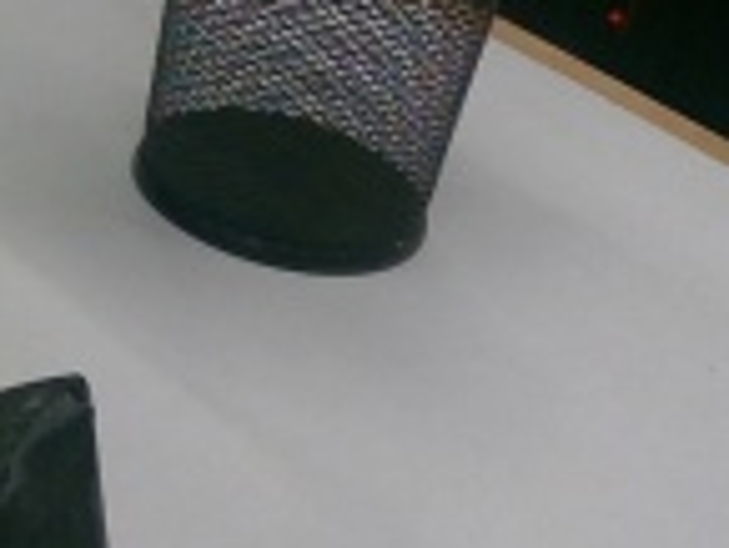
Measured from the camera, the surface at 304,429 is 23.1 cm away.
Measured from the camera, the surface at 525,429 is 25.1 cm away.
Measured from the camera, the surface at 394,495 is 22.0 cm away.
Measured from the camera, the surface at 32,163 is 29.8 cm away.
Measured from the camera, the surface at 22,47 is 35.7 cm away.
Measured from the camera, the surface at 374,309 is 28.0 cm away.
